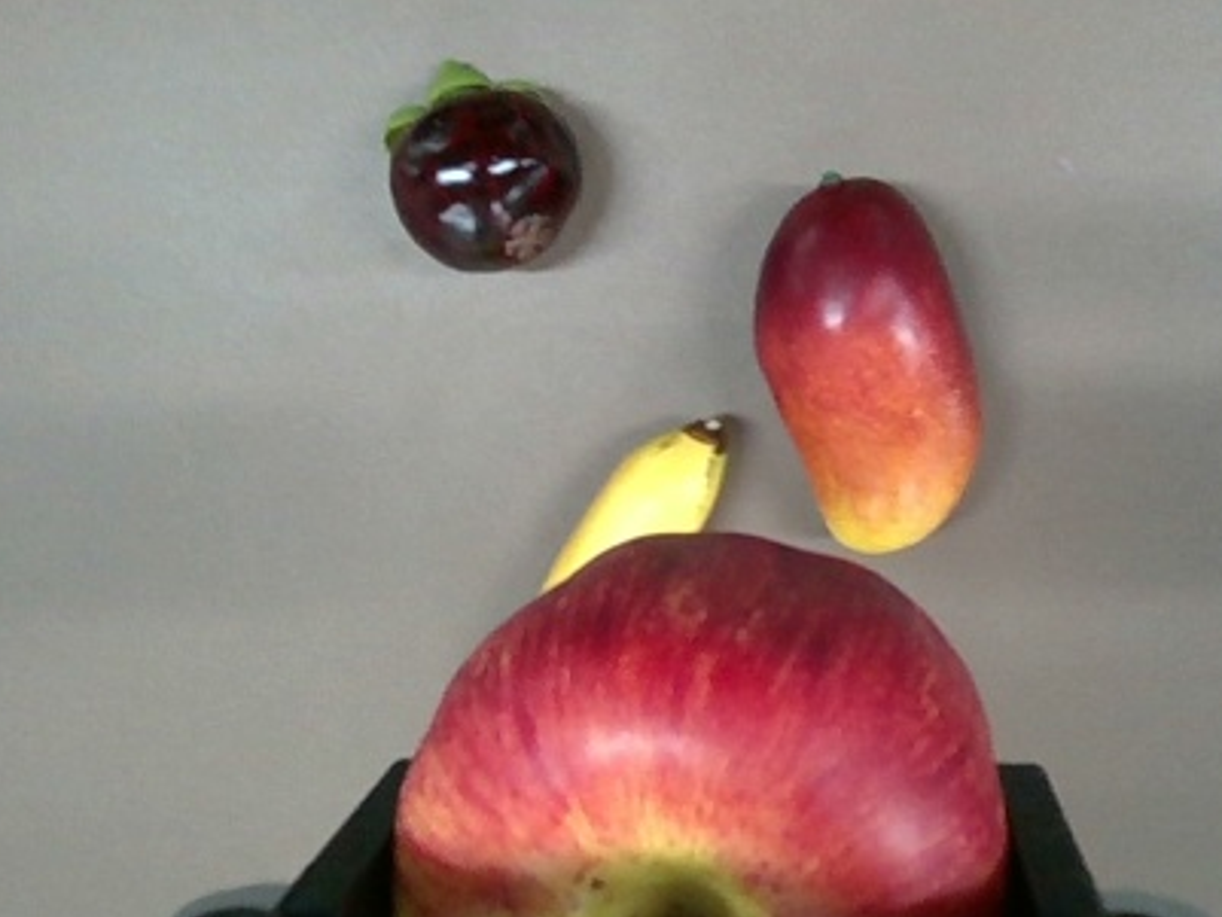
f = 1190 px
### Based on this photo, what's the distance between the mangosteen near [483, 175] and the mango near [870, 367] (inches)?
5.2in

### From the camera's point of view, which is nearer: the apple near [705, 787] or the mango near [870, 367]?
the apple

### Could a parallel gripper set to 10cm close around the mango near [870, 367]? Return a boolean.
true

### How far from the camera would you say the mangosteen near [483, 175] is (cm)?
36.4cm

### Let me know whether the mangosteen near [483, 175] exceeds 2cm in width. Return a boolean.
true

